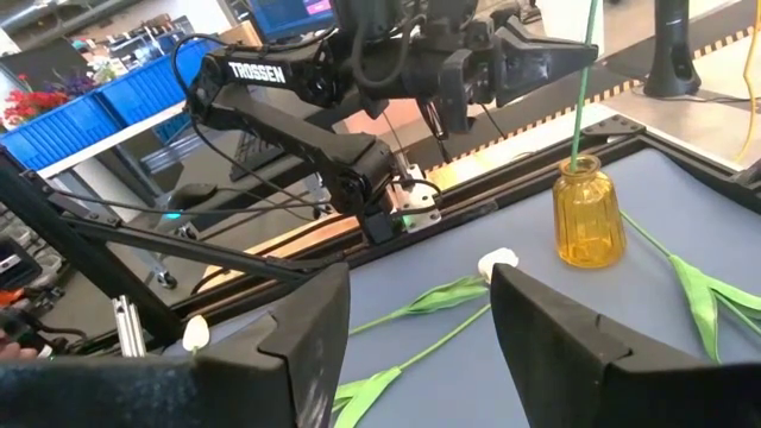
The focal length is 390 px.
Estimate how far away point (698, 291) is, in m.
0.313
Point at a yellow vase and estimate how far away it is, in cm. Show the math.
Pixel: (590, 237)
Edges: (584, 154), (592, 267)
Apparent size = √((592 - 584)² + (267 - 154)²) = 113 px
True size ≈ 11.3 cm
Depth = focal length · true size / apparent size = 390 · 11.3 / 113 = 39.0 cm
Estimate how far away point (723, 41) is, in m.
2.286
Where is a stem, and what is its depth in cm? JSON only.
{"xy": [456, 332], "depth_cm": 39.6}
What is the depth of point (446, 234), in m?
0.532
